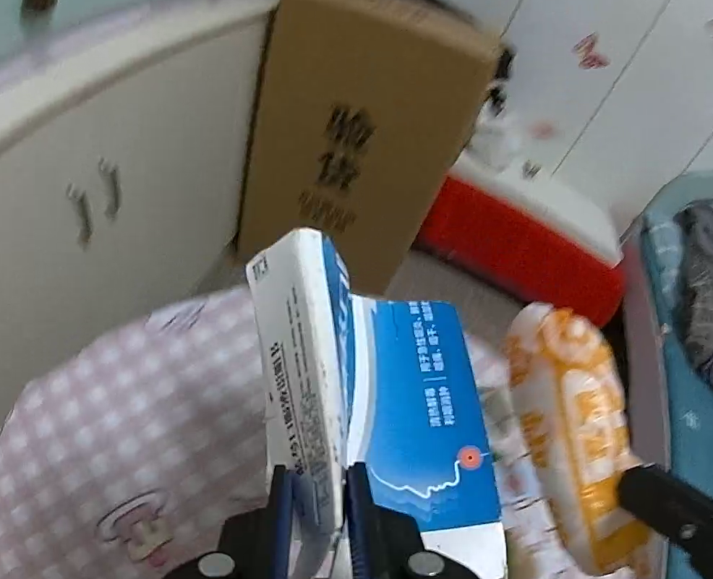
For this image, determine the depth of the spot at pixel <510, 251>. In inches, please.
That's 54.7 inches.
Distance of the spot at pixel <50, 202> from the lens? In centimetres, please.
Roughly 47.7 centimetres.
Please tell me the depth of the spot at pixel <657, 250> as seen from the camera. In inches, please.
Around 52.2 inches.
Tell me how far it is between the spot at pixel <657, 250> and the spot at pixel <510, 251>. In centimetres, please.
Just about 58.3 centimetres.
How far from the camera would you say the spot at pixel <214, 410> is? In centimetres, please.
Its depth is about 30.0 centimetres.
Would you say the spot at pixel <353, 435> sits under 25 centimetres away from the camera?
Yes
